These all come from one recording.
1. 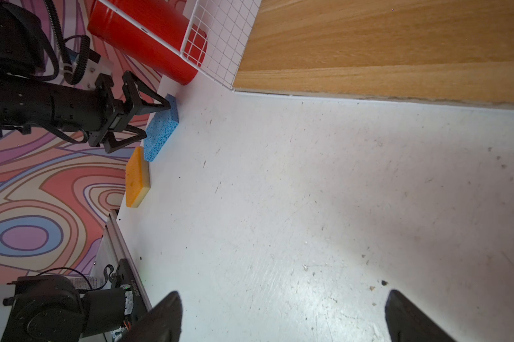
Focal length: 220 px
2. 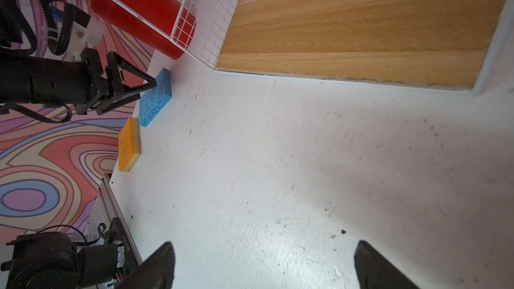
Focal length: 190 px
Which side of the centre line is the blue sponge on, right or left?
left
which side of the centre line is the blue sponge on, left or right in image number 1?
left
